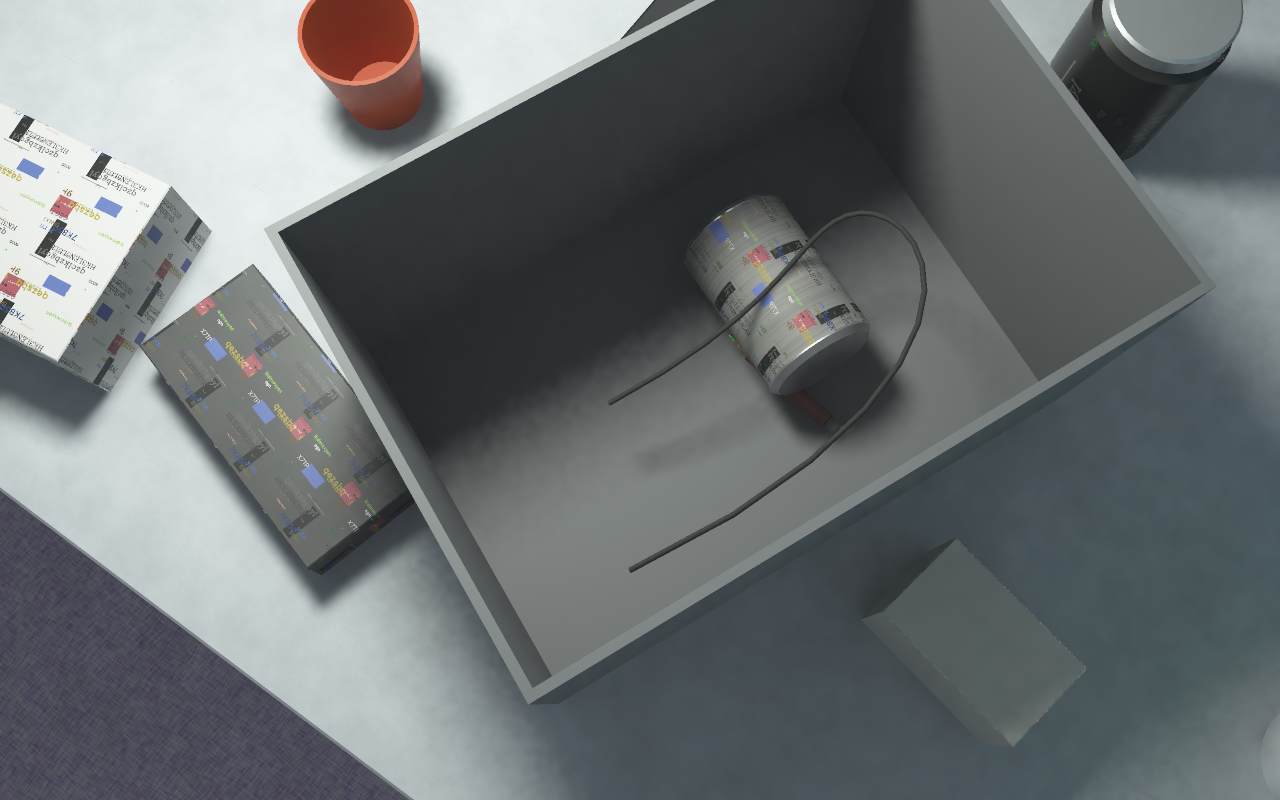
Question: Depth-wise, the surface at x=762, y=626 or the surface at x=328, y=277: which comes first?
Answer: the surface at x=328, y=277

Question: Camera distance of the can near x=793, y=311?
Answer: 0.712 m

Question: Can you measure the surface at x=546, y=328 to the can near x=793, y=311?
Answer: 0.174 m

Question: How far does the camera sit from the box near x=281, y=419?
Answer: 0.740 m

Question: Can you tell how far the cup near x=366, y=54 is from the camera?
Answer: 0.827 m

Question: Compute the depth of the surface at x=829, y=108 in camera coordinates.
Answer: 0.833 m

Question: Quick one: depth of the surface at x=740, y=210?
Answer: 0.734 m

